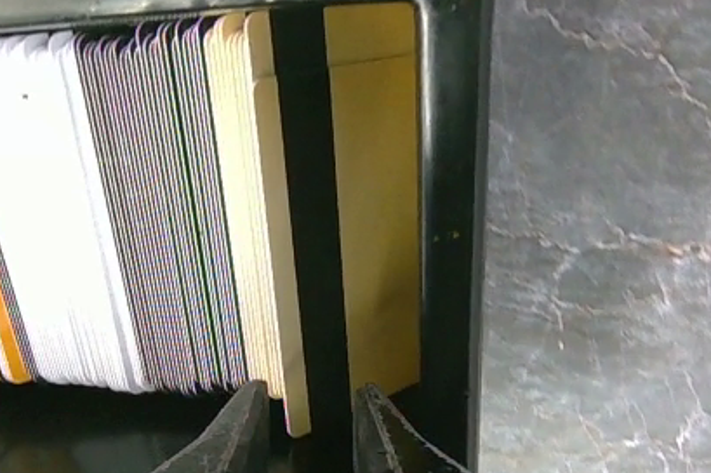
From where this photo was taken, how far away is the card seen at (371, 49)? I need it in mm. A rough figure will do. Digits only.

125

